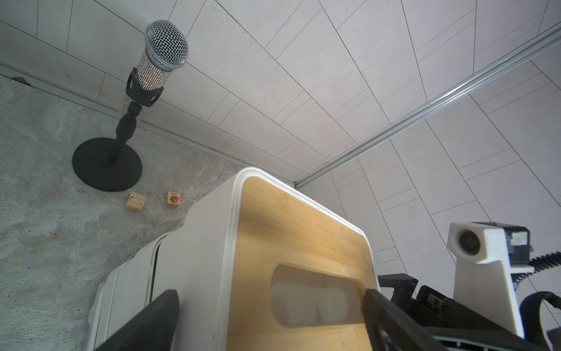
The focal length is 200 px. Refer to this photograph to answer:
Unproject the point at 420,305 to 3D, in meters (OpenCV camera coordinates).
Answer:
(0.172, 0.132, 0.227)

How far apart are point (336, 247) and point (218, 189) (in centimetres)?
10.2

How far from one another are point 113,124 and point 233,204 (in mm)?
502

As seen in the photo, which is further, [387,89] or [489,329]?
[387,89]

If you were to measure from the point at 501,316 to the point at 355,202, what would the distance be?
641mm

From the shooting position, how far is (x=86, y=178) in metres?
0.362

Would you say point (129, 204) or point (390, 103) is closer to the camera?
point (129, 204)

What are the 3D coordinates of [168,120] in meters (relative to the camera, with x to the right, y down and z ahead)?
(-0.288, -0.166, 0.544)

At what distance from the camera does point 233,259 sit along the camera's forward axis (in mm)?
88

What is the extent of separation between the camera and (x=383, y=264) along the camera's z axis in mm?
688

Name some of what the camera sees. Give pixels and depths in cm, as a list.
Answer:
- black round stand (107,165): 39.3 cm

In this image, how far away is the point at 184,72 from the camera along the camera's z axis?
0.448 m

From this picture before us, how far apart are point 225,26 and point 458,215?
30.66 inches

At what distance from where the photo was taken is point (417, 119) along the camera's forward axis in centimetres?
69.5

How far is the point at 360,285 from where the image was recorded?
162 millimetres

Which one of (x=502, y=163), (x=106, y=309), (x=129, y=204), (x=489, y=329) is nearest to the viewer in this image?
(x=489, y=329)

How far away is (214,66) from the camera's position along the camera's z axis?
0.446 meters

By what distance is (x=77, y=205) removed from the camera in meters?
0.347
